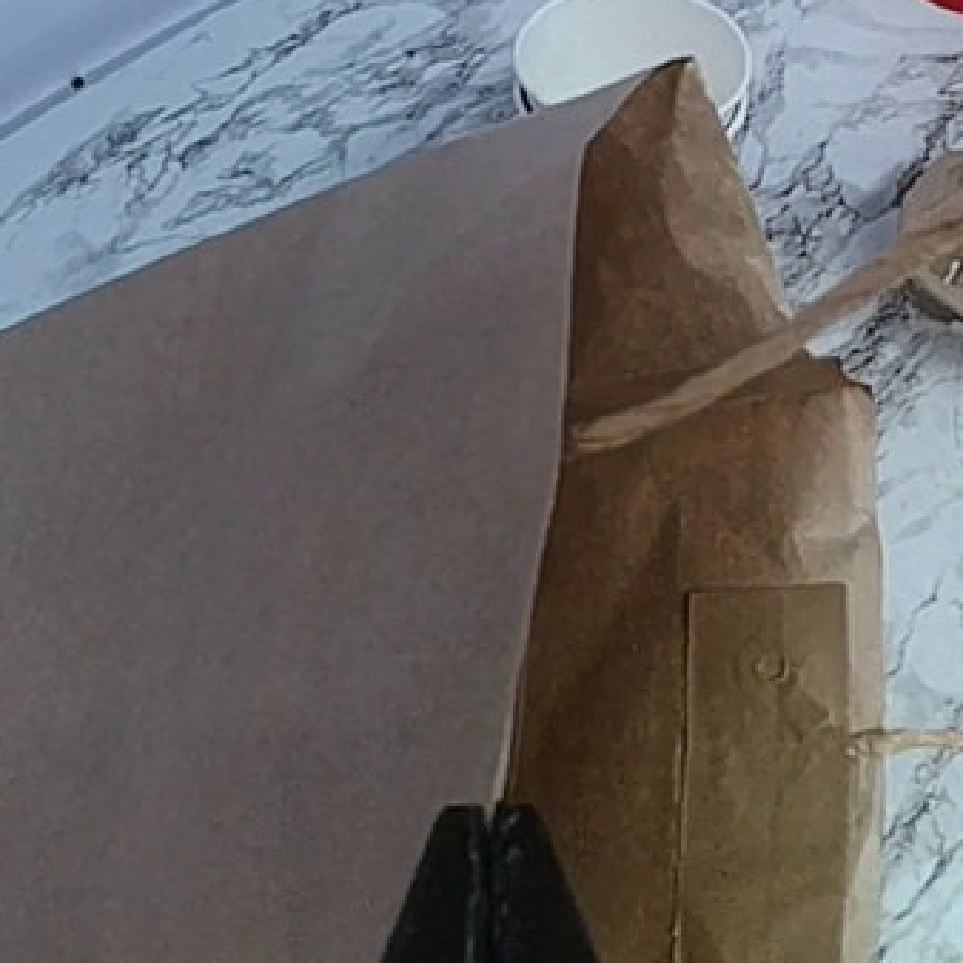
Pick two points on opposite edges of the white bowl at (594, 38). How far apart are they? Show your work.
Actual size ≈ 8.8 cm
Edges: (518, 38), (750, 64)
Size in the image = √((750 − 518)² + (64 − 38)²) = 233 px
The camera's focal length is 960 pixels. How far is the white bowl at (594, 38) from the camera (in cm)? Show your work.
Depth = focal length × actual size / size in the image = 960 × 8.8 / 233 = 36.3 cm
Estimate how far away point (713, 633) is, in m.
0.220
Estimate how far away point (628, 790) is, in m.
0.211
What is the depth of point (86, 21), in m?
0.581
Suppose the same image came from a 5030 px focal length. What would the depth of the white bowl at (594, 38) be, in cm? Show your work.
Depth = focal length × actual size / size in the image = 5030 × 8.8 / 233 = 190.0 cm
